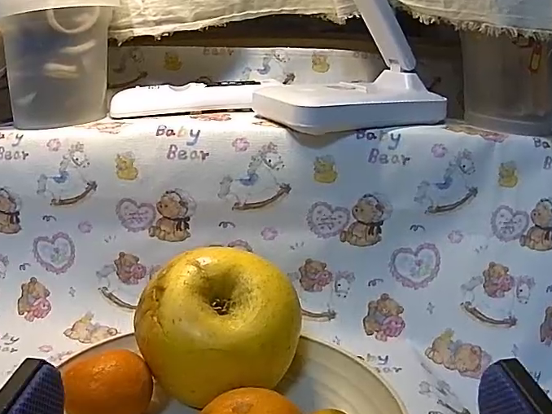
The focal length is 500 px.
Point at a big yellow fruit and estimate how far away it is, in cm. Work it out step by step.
Location: (216, 323)
Endpoints: (138, 345), (298, 300)
Apparent span = √((298 - 138)² + (345 - 300)²) = 166 px
Actual span ≈ 8.5 cm
Distance = focal length · actual span / apparent span = 500 · 8.5 / 166 = 25.6 cm
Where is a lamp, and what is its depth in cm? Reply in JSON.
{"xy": [396, 99], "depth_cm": 32.6}
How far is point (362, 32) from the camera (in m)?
0.427
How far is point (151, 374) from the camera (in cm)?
24.9
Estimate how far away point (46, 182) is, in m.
0.330
